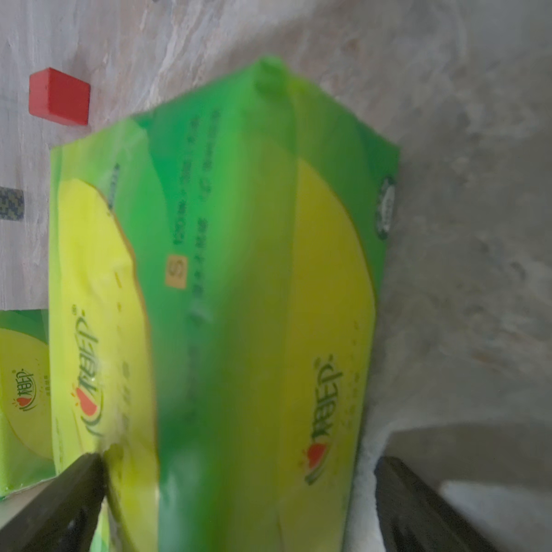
the small red block from fingertips, gripper axes - 13.9 cm to the left, 10.9 cm up, 21.3 cm forward
the straight green pack near x=221, y=205 from fingertips, gripper axes - 0.4 cm to the left, 7.5 cm up, 0.3 cm back
